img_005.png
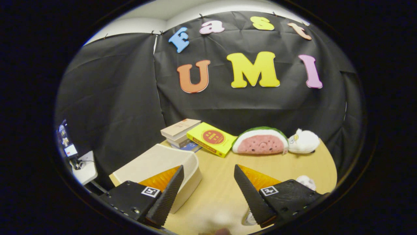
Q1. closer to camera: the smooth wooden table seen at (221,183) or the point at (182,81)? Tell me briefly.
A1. Should be the smooth wooden table seen at (221,183).

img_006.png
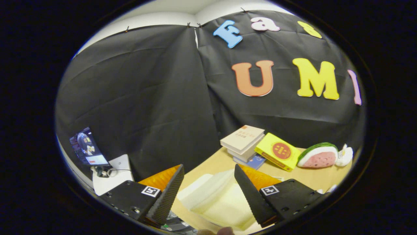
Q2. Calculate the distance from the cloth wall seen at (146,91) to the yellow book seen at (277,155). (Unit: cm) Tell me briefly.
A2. About 90.7 centimeters.

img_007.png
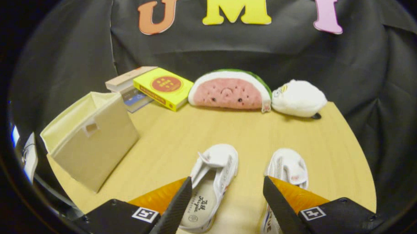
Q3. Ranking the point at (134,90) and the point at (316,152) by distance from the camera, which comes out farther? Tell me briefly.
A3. The point at (134,90), by depth.

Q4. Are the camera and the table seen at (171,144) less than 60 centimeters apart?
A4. yep

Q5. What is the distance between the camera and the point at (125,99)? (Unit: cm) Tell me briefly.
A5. 58.1 centimeters.

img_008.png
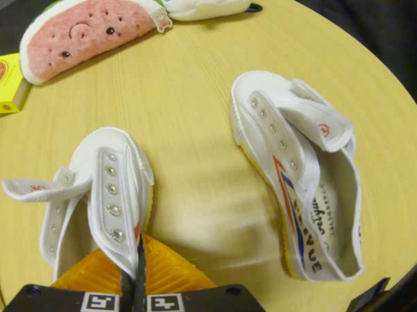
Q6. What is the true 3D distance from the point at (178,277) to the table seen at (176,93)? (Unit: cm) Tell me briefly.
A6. Around 24.5 centimeters, point to point.

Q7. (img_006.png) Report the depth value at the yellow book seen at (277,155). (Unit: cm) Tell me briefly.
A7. Roughly 41.6 centimeters.

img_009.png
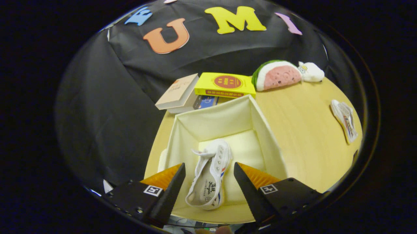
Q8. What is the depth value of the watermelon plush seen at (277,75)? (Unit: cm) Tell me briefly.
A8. About 35.9 centimeters from the camera.

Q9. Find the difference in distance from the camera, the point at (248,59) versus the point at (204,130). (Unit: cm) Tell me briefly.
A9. Roughly 27.2 centimeters.

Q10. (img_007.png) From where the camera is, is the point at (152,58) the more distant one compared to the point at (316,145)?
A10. yep

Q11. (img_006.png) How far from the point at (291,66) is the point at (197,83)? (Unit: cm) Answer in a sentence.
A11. That's roughly 74.0 centimeters.

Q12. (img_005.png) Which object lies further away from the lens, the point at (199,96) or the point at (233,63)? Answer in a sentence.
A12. The point at (199,96) sits farther back.

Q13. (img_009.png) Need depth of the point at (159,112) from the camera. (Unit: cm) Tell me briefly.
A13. 83.0 centimeters from the camera.

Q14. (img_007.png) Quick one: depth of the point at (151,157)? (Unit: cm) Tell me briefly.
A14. About 33.7 centimeters.

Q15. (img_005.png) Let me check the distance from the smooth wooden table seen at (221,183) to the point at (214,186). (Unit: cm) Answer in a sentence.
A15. I'd say 3.5 centimeters.

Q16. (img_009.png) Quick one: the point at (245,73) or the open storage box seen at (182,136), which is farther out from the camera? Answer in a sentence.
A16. That's the point at (245,73).

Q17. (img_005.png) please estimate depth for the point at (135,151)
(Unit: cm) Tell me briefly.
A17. Around 73.9 centimeters.

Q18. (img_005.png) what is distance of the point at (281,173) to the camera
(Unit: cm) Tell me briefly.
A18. Estimated at 30.7 centimeters.

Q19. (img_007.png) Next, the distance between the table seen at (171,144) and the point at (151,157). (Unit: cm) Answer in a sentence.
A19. I get 7.3 centimeters.

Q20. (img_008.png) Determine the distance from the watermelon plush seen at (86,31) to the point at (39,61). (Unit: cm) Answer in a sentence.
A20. I get 10.6 centimeters.

